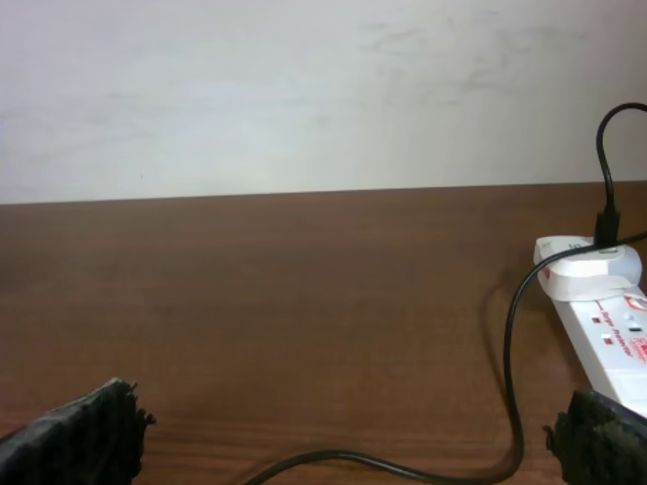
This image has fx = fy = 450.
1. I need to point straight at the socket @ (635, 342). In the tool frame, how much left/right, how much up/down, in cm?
18.8 cm right, then 11.5 cm down
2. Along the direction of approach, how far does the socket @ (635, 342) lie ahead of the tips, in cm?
17.4 cm
